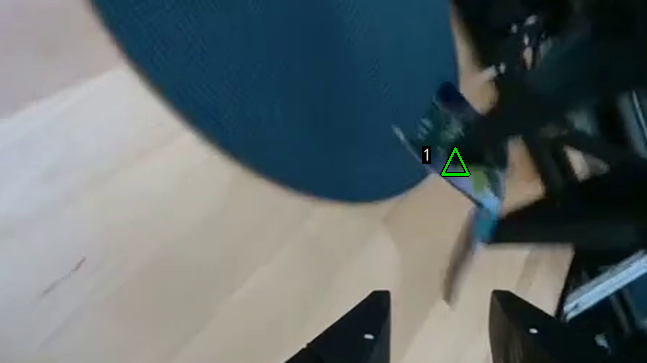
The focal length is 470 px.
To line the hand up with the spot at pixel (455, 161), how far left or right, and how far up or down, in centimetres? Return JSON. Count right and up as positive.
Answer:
{"right_cm": 1.6, "up_cm": 2.0}
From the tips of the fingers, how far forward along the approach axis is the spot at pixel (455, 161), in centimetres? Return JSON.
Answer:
{"estimate_cm": 7.5}
